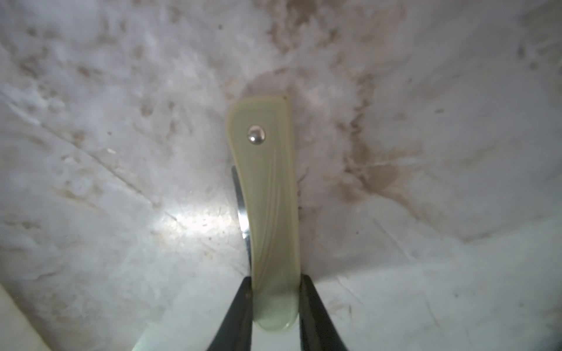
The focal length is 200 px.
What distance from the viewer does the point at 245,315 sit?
70mm

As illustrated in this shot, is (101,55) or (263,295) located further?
(263,295)

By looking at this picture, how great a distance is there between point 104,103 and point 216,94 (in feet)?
0.13

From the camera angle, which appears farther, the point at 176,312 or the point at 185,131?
the point at 176,312

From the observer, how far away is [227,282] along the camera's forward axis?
10.1 centimetres

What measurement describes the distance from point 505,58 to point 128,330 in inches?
8.20

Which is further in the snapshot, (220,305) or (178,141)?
(220,305)

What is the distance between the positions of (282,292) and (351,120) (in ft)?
0.23

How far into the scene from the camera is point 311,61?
0.06 meters

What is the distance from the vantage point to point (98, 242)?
0.307 ft

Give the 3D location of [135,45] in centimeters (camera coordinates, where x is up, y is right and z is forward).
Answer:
(3.8, -4.5, 6.3)

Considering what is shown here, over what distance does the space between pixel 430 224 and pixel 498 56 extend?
0.06 meters

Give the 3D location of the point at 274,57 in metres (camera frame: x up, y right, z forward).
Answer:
(0.035, -0.001, 0.063)

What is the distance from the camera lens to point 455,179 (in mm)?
76

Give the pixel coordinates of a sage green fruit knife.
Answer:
[268,197]

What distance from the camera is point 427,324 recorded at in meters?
0.11

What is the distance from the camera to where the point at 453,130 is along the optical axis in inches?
2.74

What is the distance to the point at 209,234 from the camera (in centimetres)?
9.0
